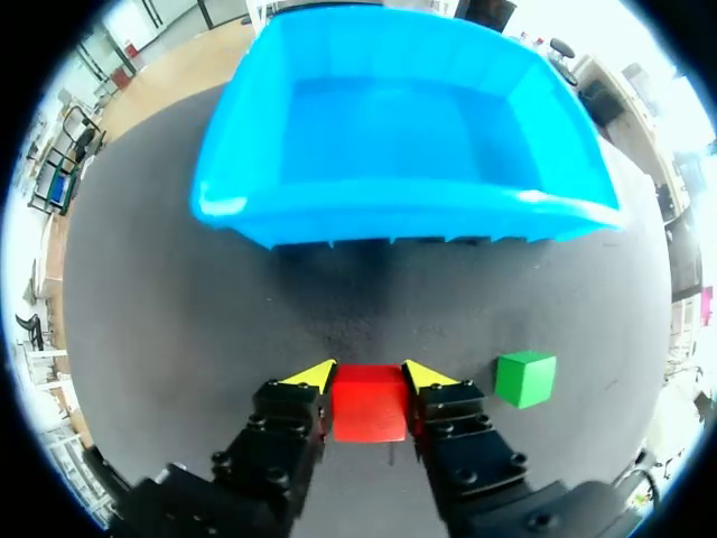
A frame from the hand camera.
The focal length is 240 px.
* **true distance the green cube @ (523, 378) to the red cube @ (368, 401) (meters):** 0.090
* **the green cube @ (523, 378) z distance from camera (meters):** 0.105
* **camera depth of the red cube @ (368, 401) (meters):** 0.092
